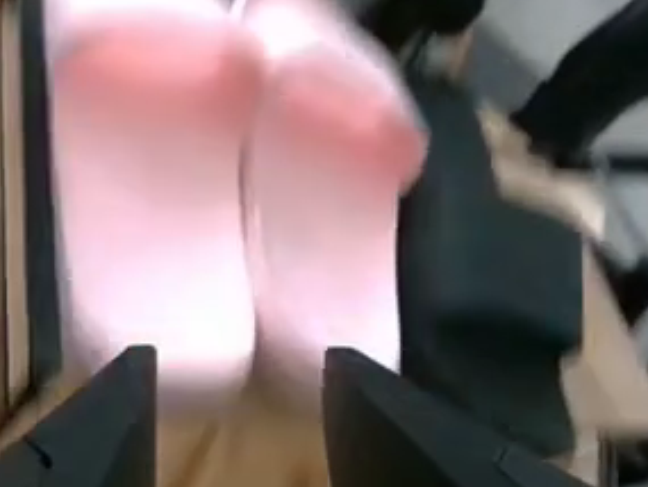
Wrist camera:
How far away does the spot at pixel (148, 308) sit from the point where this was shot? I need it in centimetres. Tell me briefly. The depth of the spot at pixel (148, 308) is 25.4 cm.
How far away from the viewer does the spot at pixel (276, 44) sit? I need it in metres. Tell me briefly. The spot at pixel (276, 44) sits 0.339 m from the camera.
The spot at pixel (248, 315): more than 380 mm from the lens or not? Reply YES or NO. NO
